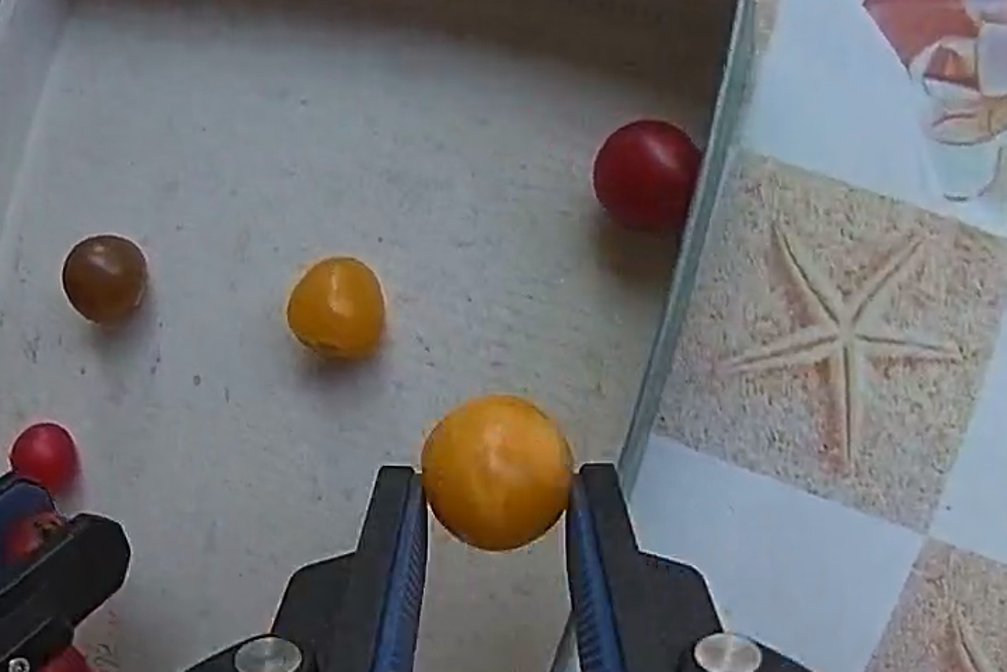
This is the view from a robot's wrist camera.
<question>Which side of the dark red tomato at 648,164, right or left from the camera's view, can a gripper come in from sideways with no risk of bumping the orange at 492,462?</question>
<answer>right</answer>
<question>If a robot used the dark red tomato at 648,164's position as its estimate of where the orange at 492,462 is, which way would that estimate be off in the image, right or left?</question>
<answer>right</answer>
